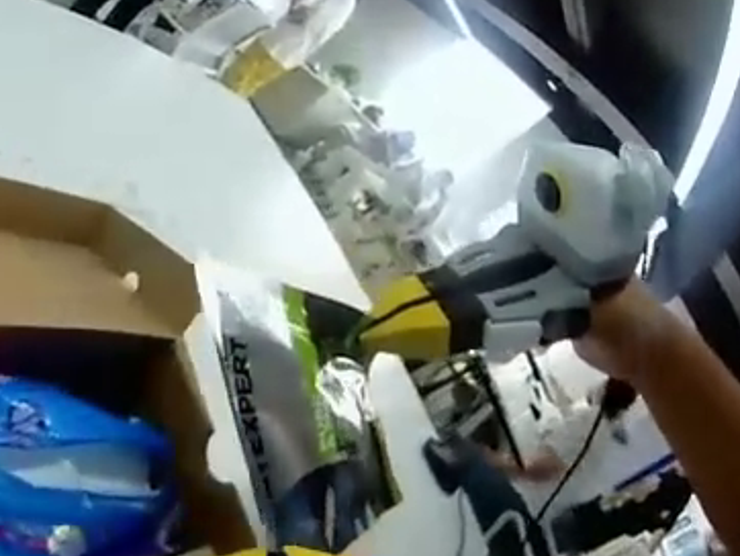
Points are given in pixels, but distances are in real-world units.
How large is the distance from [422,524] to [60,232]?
1.733 ft

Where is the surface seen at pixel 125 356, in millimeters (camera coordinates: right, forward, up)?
(-135, 210, -41)

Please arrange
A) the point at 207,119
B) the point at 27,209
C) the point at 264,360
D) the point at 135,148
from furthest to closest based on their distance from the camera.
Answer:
the point at 207,119 > the point at 135,148 > the point at 27,209 > the point at 264,360

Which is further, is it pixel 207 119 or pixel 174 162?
pixel 207 119

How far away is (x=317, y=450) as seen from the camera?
15.6cm

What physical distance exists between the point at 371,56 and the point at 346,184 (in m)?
2.54

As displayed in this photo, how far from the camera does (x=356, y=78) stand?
4.84 m

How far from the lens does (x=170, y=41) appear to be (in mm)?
1917

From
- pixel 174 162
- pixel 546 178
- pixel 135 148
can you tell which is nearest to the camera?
pixel 546 178

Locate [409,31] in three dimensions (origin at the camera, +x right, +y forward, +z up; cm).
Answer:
(69.2, 516.1, 334.4)

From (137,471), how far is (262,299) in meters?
0.12

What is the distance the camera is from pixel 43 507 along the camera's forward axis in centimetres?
11.9

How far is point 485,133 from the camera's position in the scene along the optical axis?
4791 mm

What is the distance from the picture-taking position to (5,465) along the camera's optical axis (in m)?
0.11

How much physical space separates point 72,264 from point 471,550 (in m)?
0.65

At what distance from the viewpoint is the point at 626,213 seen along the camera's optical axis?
8.02 inches

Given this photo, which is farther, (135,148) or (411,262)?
(411,262)

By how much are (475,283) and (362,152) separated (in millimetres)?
4127

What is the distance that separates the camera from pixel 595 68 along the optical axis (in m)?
3.27

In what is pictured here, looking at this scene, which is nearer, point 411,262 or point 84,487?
point 84,487

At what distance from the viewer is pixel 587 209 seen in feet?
0.67

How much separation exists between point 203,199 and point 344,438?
455 mm

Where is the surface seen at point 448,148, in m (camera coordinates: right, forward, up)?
(0.959, 4.881, 1.533)
